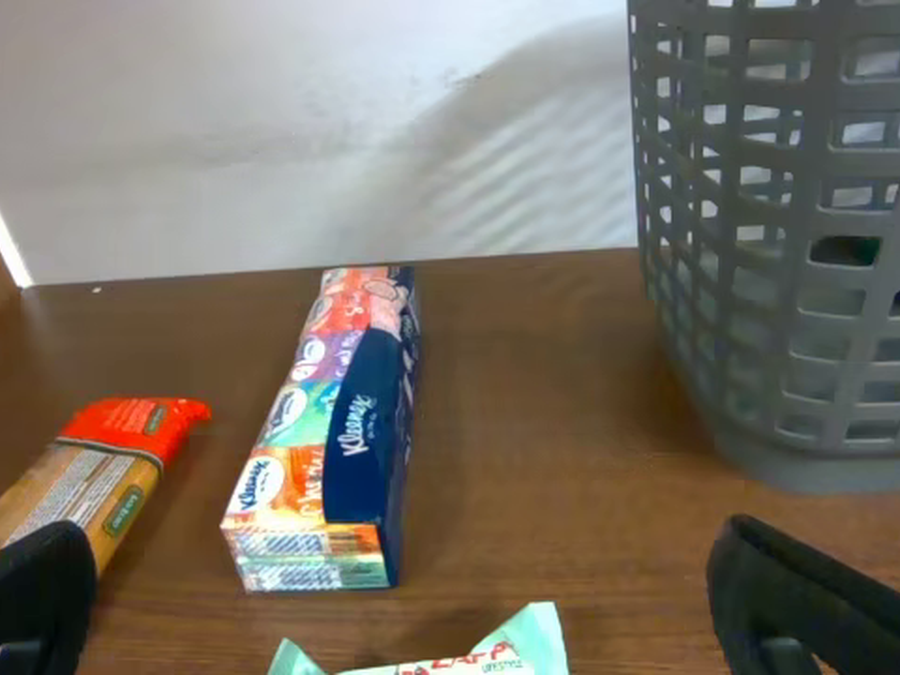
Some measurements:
Question: If you listed the objects in the order a Hebrew reader scans a line, which comes last, the long red pasta packet at pixel 77,492 or the tissue pack?
Answer: The long red pasta packet

Question: Put a dot at the midpoint of the long red pasta packet at pixel 77,492 and the tissue pack: is the tissue pack to the dot's left or right?
Answer: Right

